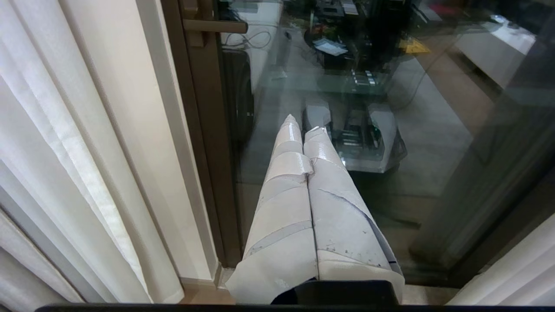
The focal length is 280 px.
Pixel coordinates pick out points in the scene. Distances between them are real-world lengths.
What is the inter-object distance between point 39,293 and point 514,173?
1.233 metres

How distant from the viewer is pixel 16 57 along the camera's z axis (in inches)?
13.05

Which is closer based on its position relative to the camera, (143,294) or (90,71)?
(90,71)

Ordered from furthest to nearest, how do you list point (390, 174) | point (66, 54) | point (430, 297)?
point (430, 297) > point (390, 174) > point (66, 54)

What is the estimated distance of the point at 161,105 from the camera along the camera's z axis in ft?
1.588

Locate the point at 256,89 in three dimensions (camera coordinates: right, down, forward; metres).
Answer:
(-0.045, -0.146, 0.579)

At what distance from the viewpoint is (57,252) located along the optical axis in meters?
0.616

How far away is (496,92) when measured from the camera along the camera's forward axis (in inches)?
22.30

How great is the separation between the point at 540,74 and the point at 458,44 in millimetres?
176

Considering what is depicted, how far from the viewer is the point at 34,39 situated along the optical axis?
0.342 metres

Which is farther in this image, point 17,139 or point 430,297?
point 430,297

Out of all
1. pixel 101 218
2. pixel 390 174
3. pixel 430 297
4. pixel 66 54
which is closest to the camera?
pixel 66 54

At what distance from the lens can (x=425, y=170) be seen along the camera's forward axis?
737mm

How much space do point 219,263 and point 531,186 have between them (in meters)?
1.018

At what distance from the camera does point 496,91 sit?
0.565m

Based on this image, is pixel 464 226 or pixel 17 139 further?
pixel 464 226

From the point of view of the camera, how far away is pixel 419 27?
1.603 ft

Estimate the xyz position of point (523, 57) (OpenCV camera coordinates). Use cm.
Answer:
(45.1, -19.0, 51.2)

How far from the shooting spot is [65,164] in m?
0.435

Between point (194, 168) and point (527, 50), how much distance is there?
28.60 inches

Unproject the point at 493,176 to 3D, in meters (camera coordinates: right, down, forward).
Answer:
(0.558, 0.040, 0.721)

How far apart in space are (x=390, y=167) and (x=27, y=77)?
2.411ft

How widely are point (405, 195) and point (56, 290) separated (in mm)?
956
